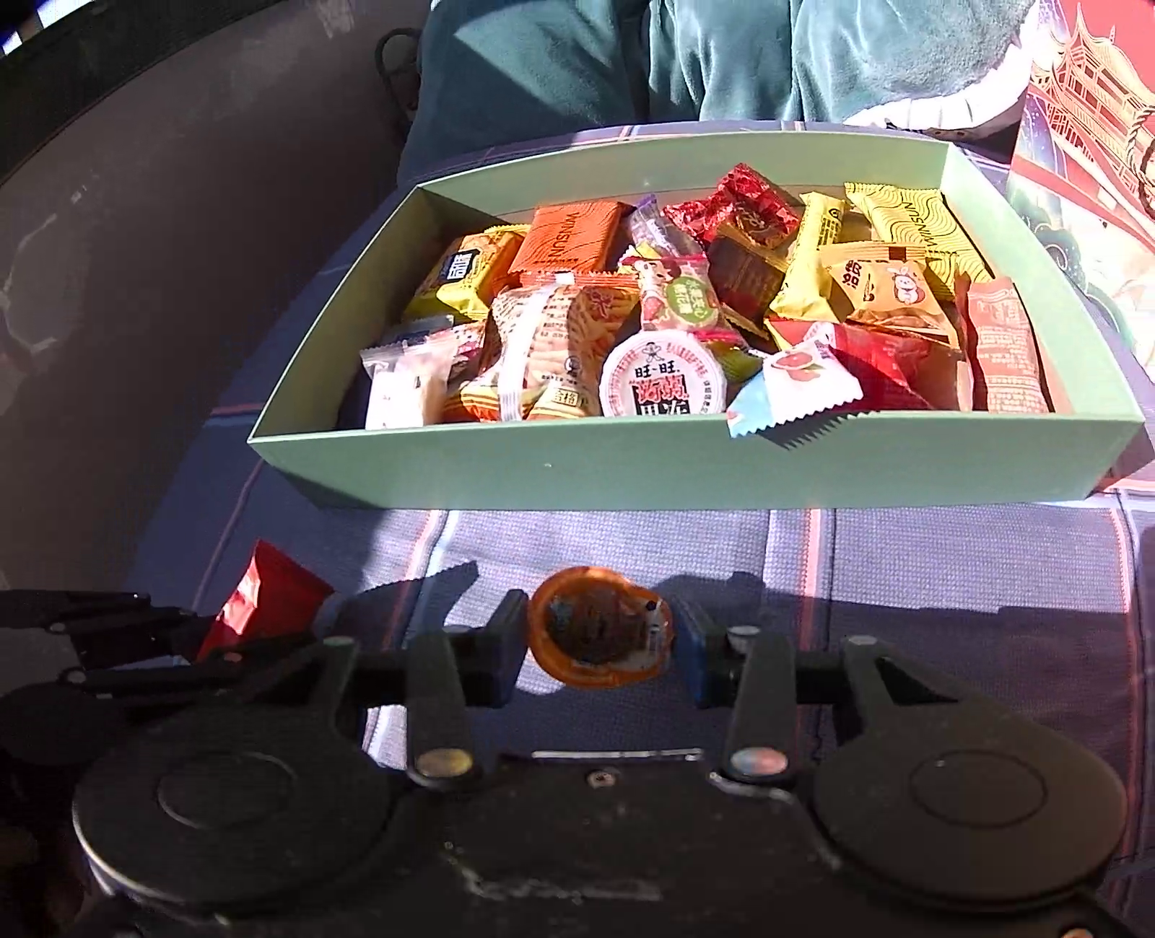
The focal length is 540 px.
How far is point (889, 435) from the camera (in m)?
0.155
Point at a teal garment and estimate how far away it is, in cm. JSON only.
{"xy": [722, 57], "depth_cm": 43.2}
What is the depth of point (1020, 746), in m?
0.047
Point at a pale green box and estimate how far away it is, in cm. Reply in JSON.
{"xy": [504, 470], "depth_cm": 20.1}
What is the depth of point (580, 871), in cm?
4.0
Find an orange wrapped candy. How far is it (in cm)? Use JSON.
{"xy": [598, 628], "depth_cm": 13.6}
